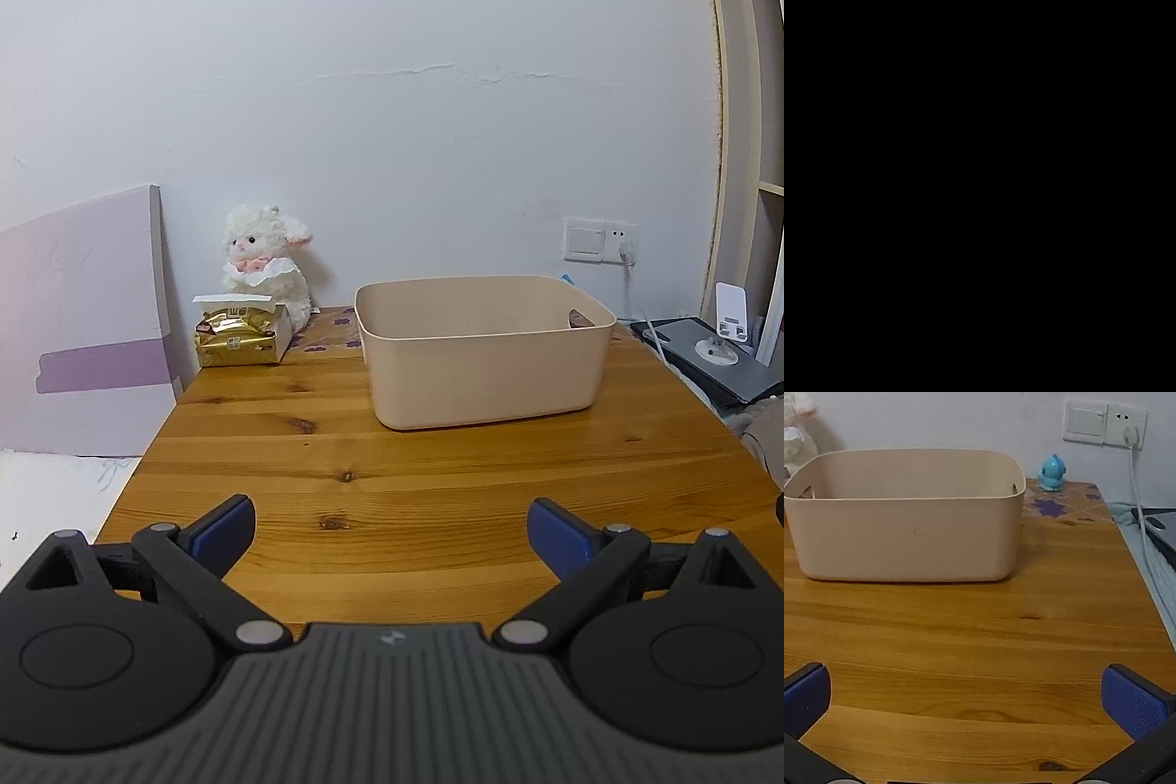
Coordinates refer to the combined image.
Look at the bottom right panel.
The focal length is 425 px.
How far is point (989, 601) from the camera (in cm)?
50.0
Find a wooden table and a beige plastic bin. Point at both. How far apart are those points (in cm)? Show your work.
Wooden table: at (889, 642), depth ≈ 43.4 cm
Beige plastic bin: at (907, 517), depth ≈ 46.1 cm
Gap in the image plane ≈ 13.4 cm
Depth gap = 46.1 − 43.4 = 2.7 cm
Distance = √(gap in the image plane² + depth gap²) = √(13.4² + 2.7²) = 13.7 cm
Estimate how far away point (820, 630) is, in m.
0.44
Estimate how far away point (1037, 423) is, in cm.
82.7
